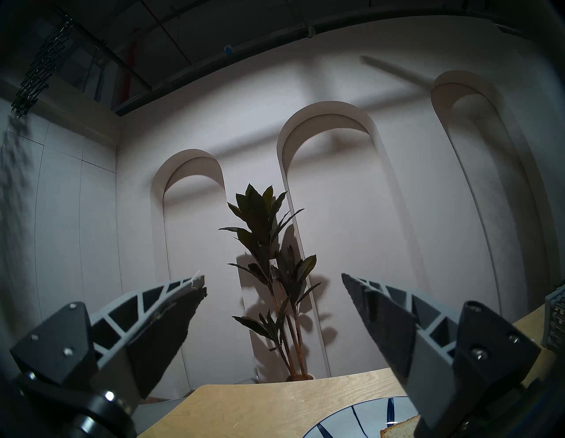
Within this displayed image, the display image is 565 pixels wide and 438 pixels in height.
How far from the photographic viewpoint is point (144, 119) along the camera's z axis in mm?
2120

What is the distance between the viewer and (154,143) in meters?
2.023

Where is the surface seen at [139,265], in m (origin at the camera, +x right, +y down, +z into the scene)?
(-1.252, 0.437, 1.828)

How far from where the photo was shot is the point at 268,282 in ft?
4.631

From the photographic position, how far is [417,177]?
55.84 inches

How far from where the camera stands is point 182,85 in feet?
7.098

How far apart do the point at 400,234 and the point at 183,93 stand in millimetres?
2414

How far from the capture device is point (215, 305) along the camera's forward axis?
5.881ft

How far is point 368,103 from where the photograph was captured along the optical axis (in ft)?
5.245

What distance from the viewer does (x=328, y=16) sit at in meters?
1.806

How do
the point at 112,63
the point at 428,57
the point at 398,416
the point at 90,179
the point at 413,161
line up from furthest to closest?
1. the point at 112,63
2. the point at 90,179
3. the point at 428,57
4. the point at 413,161
5. the point at 398,416

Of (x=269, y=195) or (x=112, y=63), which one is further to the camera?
(x=112, y=63)

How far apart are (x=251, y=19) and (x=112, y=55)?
2439mm

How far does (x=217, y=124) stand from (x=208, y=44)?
8.190ft

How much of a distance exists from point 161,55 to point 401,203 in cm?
430.2

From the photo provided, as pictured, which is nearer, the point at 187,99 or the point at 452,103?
the point at 452,103

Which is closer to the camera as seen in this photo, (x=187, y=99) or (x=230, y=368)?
(x=230, y=368)

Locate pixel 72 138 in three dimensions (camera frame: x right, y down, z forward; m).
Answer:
(-1.838, -0.702, 1.567)

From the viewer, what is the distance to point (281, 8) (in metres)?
2.732

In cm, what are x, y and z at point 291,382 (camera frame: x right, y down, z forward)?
(2.8, 34.3, 40.6)

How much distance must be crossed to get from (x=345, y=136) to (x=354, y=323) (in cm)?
149.8

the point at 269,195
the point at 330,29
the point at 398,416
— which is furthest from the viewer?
the point at 330,29

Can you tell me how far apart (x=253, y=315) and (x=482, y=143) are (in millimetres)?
2334
